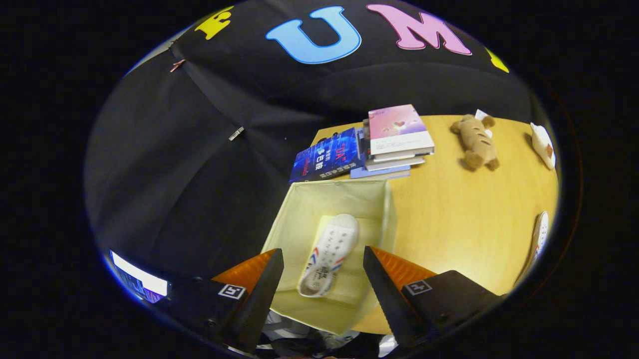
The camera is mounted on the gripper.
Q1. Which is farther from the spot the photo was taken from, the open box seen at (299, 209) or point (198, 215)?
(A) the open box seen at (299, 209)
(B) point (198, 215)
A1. B

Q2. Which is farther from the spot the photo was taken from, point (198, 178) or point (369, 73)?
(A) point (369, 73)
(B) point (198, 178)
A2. B

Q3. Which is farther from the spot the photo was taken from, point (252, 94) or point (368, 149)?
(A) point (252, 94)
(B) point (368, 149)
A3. A

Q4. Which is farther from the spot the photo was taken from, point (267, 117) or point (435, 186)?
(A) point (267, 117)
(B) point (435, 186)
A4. A

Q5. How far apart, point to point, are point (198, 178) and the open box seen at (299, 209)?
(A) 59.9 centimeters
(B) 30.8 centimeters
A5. A

